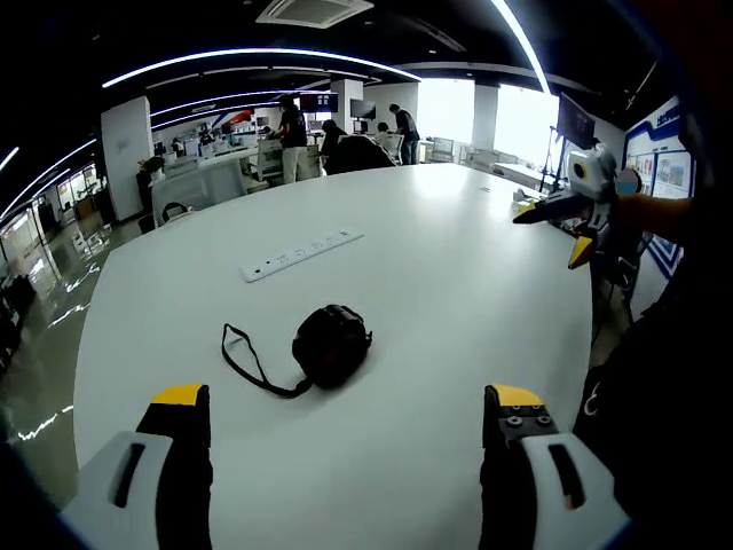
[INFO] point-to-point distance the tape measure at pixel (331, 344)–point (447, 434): 17 centimeters
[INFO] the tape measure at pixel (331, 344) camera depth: 23 centimeters
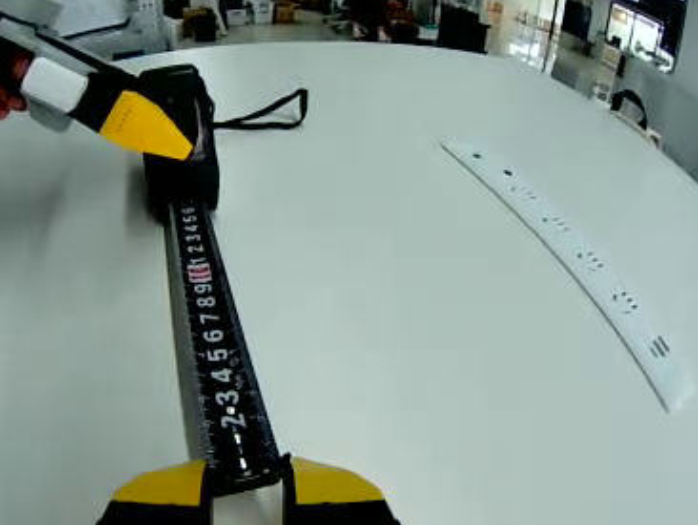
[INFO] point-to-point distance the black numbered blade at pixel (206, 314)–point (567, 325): 20 centimeters
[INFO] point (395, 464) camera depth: 15 centimeters
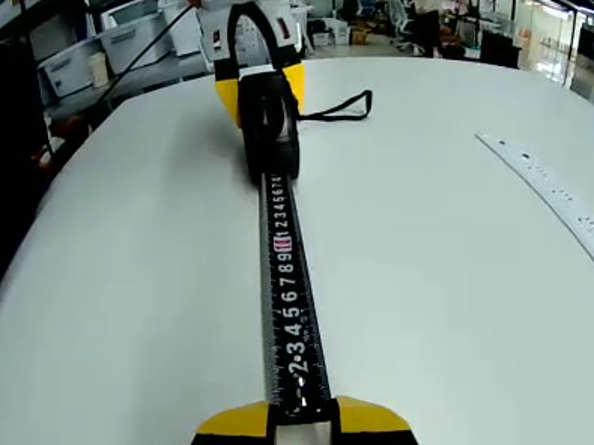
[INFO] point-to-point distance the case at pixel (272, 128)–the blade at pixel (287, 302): 14 centimeters
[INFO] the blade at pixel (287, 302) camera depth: 16 centimeters
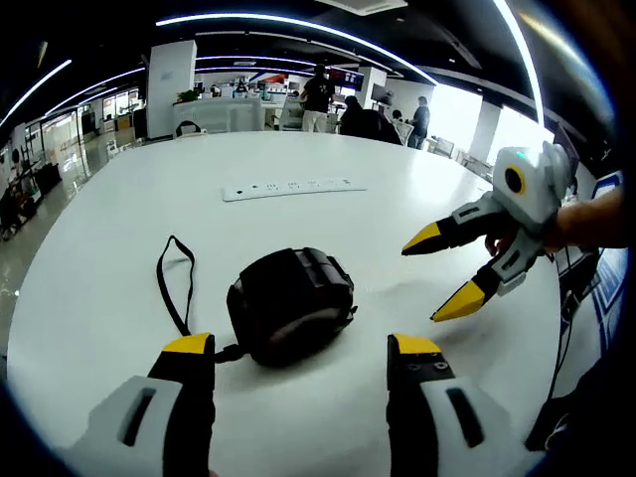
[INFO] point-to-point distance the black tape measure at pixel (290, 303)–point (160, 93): 547 centimeters
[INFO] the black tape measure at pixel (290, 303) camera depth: 11 centimeters
